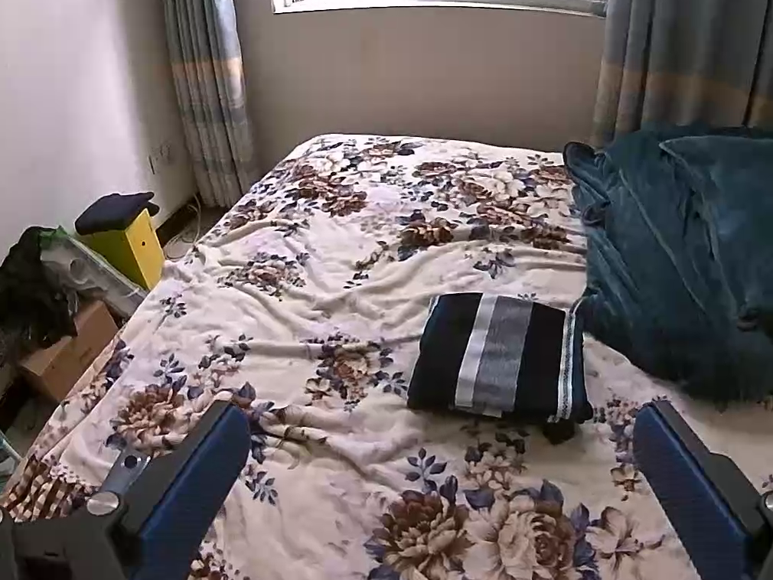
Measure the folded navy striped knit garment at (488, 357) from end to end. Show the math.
Real size ≈ 27.6 cm
Edges: (419, 347), (583, 371)
Apparent size = √((583 - 419)² + (371 - 347)²) = 166 px
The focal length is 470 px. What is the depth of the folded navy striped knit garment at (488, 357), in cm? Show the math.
Distance = focal length × real size / apparent size = 470 × 27.6 / 166 = 78.1 cm
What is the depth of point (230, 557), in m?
0.51
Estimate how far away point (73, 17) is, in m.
1.18
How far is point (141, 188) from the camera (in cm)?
178.1
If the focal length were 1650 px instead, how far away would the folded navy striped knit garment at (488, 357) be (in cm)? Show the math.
Distance = focal length × real size / apparent size = 1650 × 27.6 / 166 = 274.3 cm
